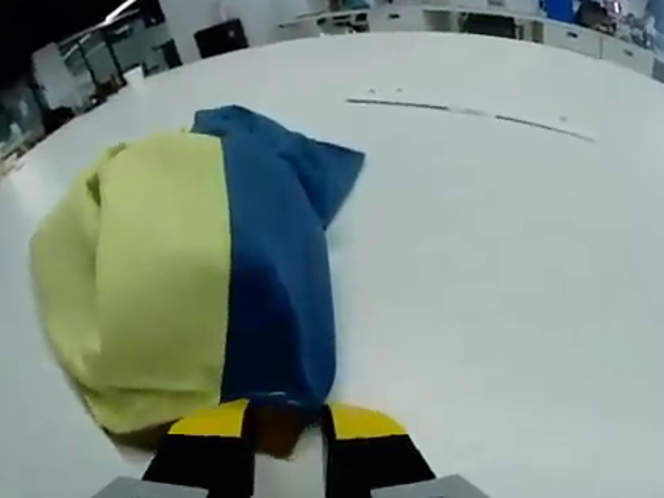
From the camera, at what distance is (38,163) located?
0.680 m

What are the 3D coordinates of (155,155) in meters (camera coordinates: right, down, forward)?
(-0.082, -0.045, 0.136)

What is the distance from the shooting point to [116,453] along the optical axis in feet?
0.364

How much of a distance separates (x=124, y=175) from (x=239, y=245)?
0.219 ft

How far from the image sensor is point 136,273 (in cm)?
10.5

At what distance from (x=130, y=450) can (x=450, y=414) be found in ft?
0.472

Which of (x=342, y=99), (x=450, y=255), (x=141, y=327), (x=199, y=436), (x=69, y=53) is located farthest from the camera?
(x=69, y=53)

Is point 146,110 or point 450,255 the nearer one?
point 450,255

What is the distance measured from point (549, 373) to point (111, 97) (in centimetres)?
171.7

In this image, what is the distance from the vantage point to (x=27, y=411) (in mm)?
125

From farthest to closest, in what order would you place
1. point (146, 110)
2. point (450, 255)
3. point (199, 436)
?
1. point (146, 110)
2. point (450, 255)
3. point (199, 436)

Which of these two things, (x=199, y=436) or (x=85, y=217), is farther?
(x=85, y=217)

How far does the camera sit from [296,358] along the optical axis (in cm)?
11.9

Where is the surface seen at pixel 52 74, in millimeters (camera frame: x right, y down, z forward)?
(-5521, -3736, 4205)

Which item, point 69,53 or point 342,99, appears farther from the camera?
point 69,53

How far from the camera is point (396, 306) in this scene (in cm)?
15.6

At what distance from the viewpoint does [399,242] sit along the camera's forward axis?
187mm

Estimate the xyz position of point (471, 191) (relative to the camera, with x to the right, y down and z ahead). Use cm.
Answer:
(9.6, -4.0, 21.1)

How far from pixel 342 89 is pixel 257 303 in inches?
14.88

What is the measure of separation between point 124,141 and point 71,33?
23.602ft

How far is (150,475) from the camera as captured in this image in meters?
0.057

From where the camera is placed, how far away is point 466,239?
0.180 meters

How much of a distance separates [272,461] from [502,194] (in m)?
0.207
